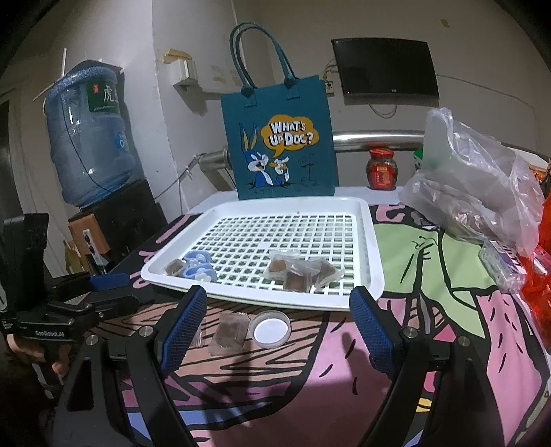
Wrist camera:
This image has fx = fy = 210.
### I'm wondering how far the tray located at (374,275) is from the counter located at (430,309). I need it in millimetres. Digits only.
79

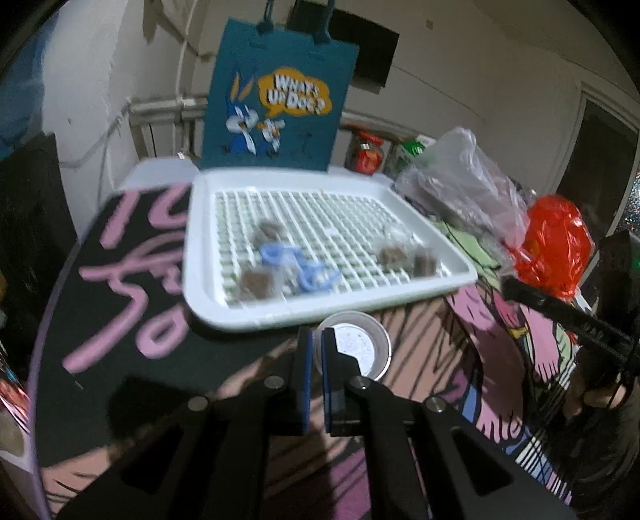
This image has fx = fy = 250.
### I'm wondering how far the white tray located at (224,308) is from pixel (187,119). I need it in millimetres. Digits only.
464

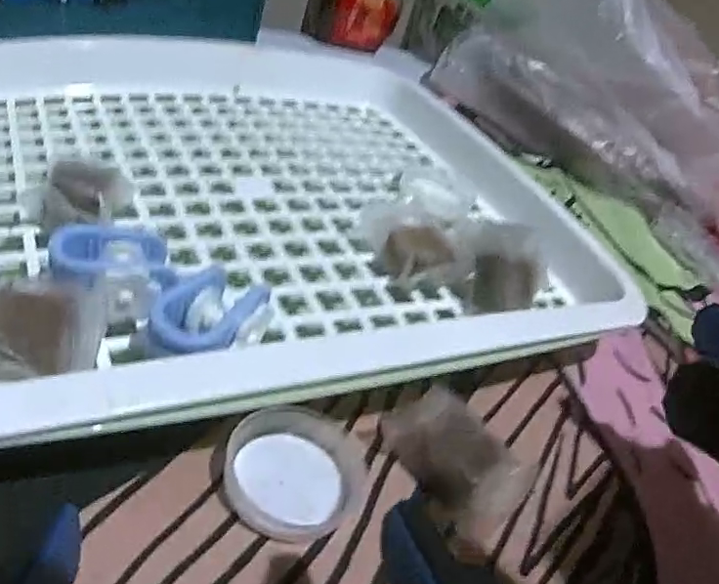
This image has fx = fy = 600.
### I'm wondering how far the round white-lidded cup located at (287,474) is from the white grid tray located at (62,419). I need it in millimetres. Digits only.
72

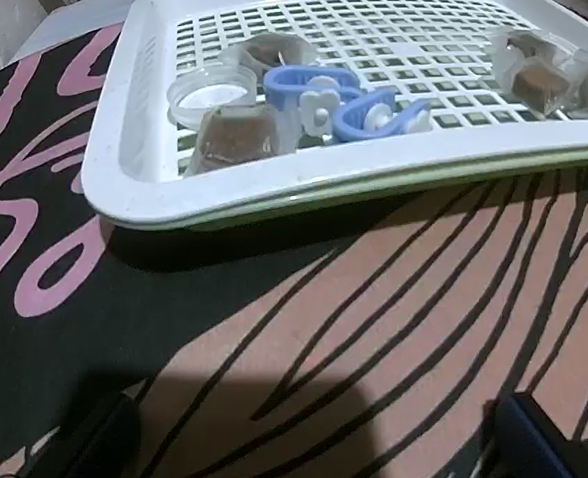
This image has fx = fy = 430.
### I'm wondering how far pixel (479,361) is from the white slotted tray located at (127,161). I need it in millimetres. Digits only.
133

